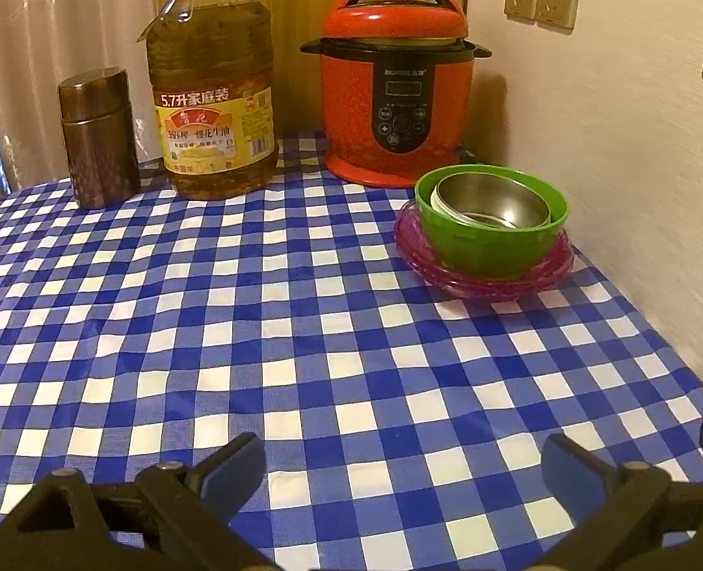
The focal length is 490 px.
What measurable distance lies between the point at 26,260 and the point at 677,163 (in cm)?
77.1

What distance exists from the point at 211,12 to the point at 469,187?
38.8 cm

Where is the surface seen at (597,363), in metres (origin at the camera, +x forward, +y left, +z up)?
(0.390, -0.220, -0.068)

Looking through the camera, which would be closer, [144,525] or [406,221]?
[144,525]

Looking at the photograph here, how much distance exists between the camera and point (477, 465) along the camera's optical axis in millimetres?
314

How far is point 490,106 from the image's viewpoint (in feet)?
2.376

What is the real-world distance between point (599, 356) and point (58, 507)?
0.431 meters

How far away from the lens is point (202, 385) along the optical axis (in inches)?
15.04

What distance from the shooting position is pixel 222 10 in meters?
0.527

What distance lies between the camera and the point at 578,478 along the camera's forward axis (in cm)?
10.2

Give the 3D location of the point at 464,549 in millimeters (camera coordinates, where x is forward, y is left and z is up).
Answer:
(262, -67, -164)

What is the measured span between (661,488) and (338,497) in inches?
10.08

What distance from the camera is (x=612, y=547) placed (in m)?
0.059

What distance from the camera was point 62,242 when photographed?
58.2 cm

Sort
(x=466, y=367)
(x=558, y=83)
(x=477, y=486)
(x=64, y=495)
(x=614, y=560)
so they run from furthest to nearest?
(x=558, y=83) → (x=466, y=367) → (x=477, y=486) → (x=64, y=495) → (x=614, y=560)

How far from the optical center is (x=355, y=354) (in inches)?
16.19

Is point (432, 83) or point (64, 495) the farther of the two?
point (432, 83)

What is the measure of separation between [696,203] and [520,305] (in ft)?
0.673

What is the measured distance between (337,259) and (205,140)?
25.0cm

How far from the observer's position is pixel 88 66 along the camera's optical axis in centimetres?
135.9

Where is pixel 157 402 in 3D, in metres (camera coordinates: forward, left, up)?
(0.368, 0.162, -0.092)

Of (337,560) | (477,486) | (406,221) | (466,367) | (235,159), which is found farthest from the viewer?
(235,159)
